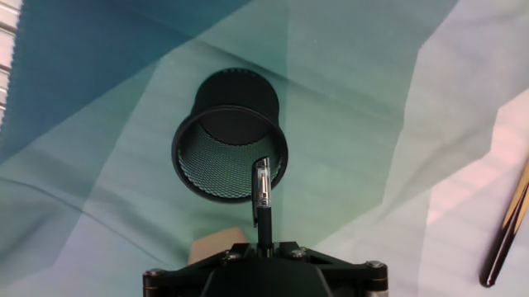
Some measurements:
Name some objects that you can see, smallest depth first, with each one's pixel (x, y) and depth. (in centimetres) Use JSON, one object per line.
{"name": "black mesh pen holder", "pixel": [232, 123], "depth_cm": 37.5}
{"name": "beige block", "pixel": [208, 246], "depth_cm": 44.0}

